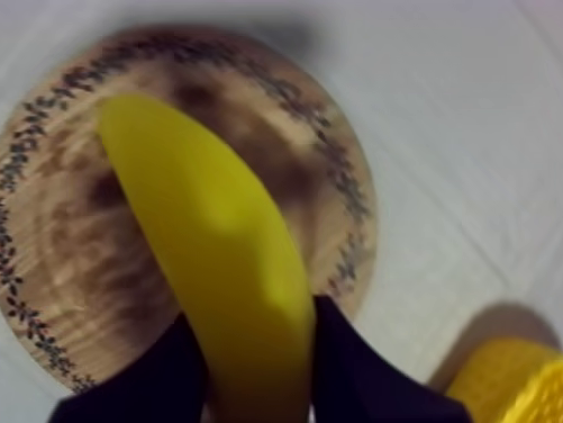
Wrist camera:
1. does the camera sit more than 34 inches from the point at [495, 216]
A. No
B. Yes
A
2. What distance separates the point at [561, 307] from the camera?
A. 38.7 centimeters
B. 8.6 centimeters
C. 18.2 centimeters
A
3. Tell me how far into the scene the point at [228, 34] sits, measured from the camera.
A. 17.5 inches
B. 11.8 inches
B
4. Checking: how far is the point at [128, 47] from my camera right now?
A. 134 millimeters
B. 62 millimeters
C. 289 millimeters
C
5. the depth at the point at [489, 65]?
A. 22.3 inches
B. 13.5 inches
B
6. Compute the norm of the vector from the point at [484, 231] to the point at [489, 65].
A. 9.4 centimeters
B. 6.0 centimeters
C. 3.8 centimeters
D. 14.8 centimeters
D
